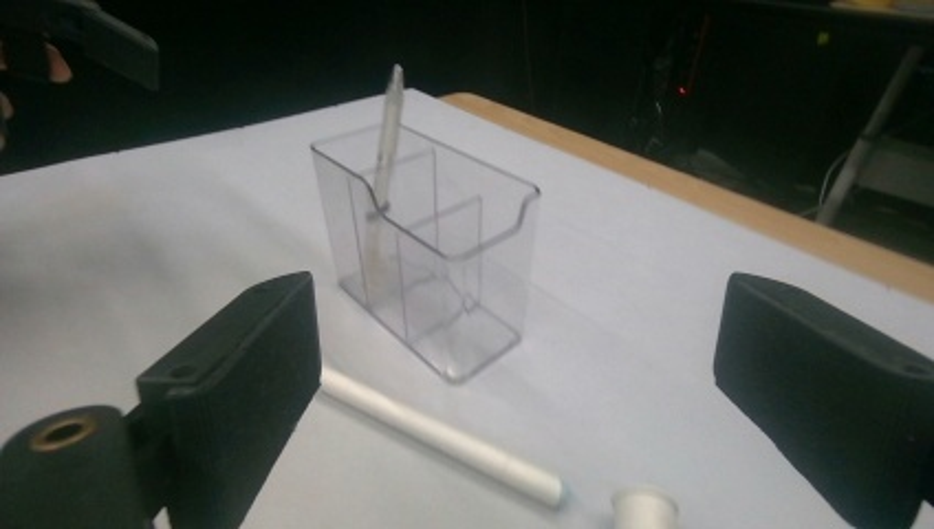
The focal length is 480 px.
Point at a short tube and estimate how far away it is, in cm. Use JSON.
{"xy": [644, 508], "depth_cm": 18.8}
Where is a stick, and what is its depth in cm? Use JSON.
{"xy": [441, 435], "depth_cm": 22.7}
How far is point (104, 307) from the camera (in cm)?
30.8
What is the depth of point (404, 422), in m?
0.235
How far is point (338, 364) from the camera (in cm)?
27.6
